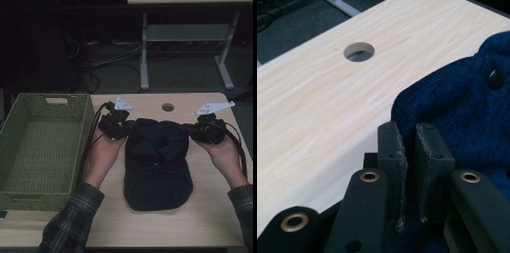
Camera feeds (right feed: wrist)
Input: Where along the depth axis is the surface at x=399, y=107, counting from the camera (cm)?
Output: Somewhere near 10.3 cm.
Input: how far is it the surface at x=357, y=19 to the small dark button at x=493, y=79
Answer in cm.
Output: approx 36.7 cm
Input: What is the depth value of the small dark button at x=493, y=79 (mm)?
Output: About 125 mm from the camera.
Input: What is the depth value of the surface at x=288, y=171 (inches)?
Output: It's roughly 10.4 in from the lens.
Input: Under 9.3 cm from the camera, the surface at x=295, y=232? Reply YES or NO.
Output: YES
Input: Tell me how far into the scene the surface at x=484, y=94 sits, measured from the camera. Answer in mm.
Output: That's 123 mm.
